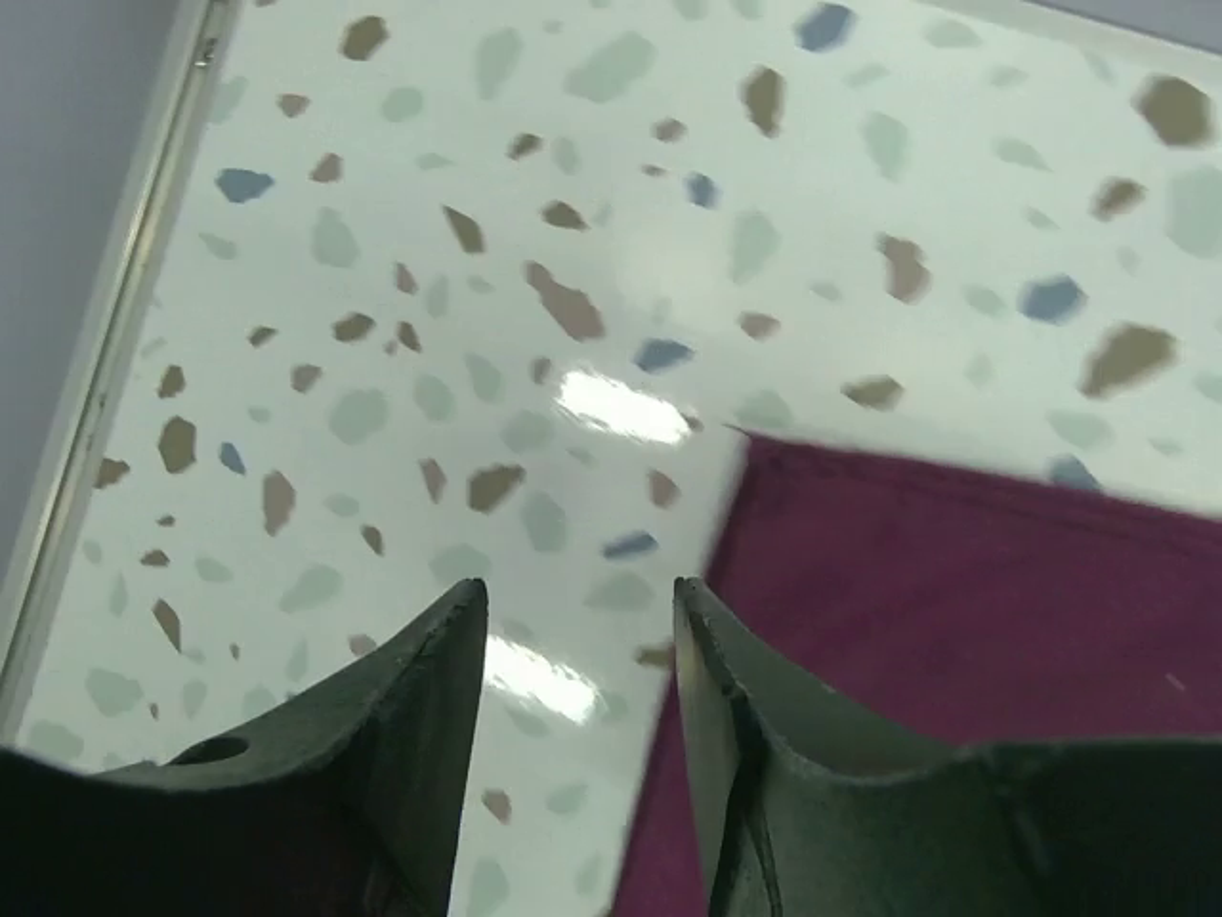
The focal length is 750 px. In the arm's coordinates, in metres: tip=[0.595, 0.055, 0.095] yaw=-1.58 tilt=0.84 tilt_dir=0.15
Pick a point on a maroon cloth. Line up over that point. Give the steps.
Maroon cloth: at (982, 606)
Going straight down, the gripper lands at: (636, 543)
Offset right in the image ≈ 0.098 m
Offset up in the image ≈ -0.015 m
Image right, in the arm's axes = (cos(yaw), sin(yaw)) = (cos(-1.58), sin(-1.58)) = (-0.009, -1.000)
Image up, in the arm's axes = (-sin(yaw), cos(yaw)) = (1.000, -0.009)
Move = offset right × image right + offset up × image up = 0.098 × (-0.009, -1.000) + (-0.015) × (1.000, -0.009) = (-0.016, -0.098) m
Target = tip + move = (0.595, 0.055) + (-0.016, -0.098) = (0.579, -0.043) m
Distance to move = √((-0.016)² + (-0.098)²) = 0.099 m
Lined up already (within 0.02 m)? 0.099 ≥ 0.02, so no
